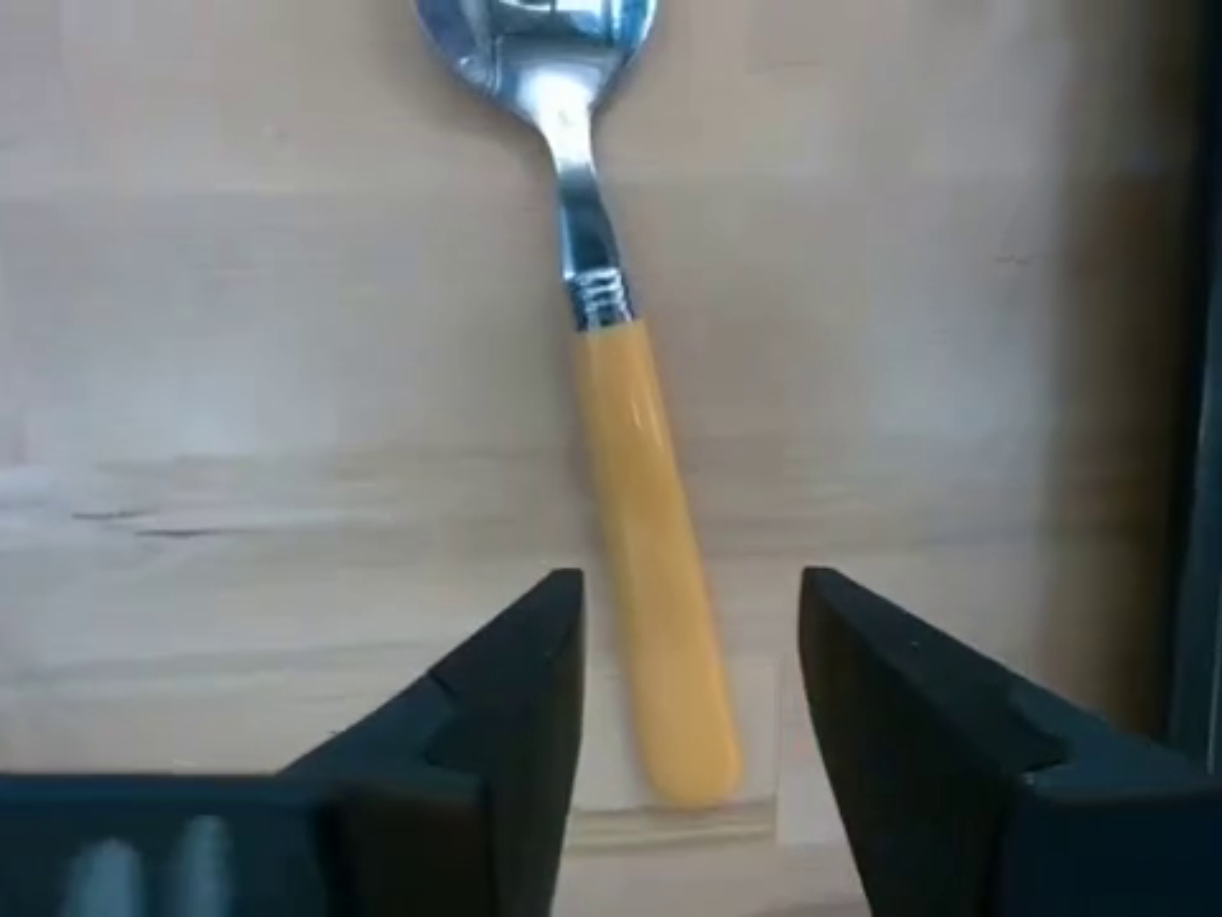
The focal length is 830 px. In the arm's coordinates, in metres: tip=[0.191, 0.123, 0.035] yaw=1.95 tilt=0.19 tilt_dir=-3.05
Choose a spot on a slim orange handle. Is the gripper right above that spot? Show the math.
Slim orange handle: at (658, 576)
Where the gripper would land: (668, 525)
Gap right in the picture ≈ -0.002 m
Gap up in the picture ≈ -0.010 m
Picture right, in the arm's axes = (cos(yaw), sin(yaw)) = (cos(1.95), sin(1.95)) = (-0.370, 0.929)
Picture up, in the arm's axes = (-sin(yaw), cos(yaw)) = (-0.929, -0.370)
Move = gap right × picture right + gap up × picture up = -0.002 × (-0.370, 0.929) + (-0.010) × (-0.929, -0.370) = (0.010, 0.002) m
Target = tip + move = (0.191, 0.123) + (0.010, 0.002) = (0.201, 0.125) m
Length of the move = √(0.010² + 0.002²) = 0.010 m
Lined up (within 0.02 m)? 0.010 < 0.02, so yes
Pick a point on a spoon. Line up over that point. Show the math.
Spoon: at (538, 52)
Where the gripper would land: (668, 525)
Gap right in the picture ≈ -0.023 m
Gap up in the picture ≈ 0.083 m
Picture right, in the arm's axes = (cos(yaw), sin(yaw)) = (cos(1.95), sin(1.95)) = (-0.370, 0.929)
Picture up, in the arm's axes = (-sin(yaw), cos(yaw)) = (-0.929, -0.370)
Move = gap right × picture right + gap up × picture up = -0.023 × (-0.370, 0.929) + 0.083 × (-0.929, -0.370) = (-0.069, -0.052) m
Target = tip + move = (0.191, 0.123) + (-0.069, -0.052) = (0.122, 0.071) m
Length of the move = √((-0.069)² + (-0.052)²) = 0.086 m
Lined up before moving (within 0.02 m)? 0.086 ≥ 0.02, so no
